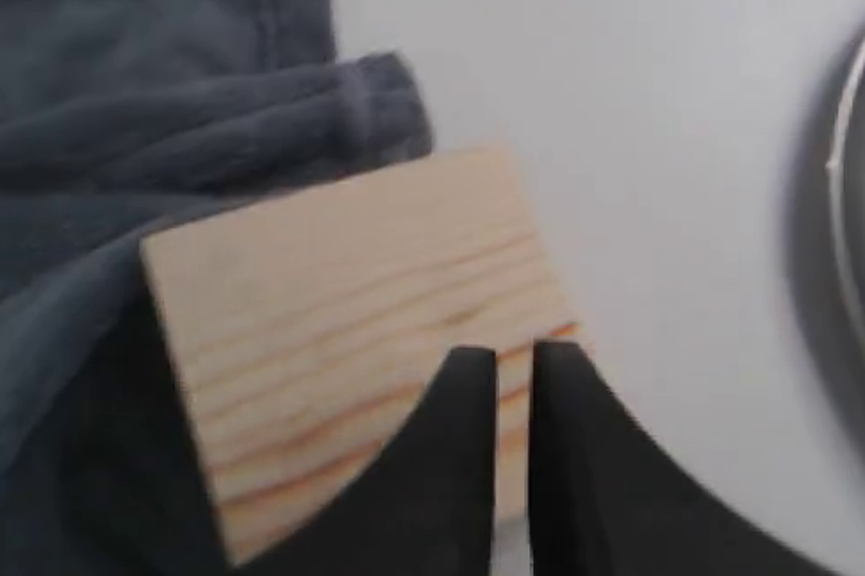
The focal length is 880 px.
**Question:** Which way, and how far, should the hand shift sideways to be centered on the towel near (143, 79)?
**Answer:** 4.5 in left.

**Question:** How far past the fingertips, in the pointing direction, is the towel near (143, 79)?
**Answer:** 6.7 in.

